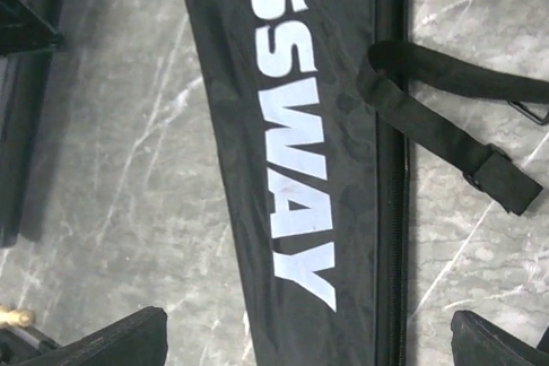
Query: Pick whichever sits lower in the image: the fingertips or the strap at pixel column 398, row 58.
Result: The fingertips
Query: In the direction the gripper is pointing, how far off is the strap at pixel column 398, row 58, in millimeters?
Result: 185 mm
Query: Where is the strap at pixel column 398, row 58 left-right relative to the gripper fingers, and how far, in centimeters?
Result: Right: 4.7 cm
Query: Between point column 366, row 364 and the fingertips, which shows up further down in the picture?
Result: Point column 366, row 364
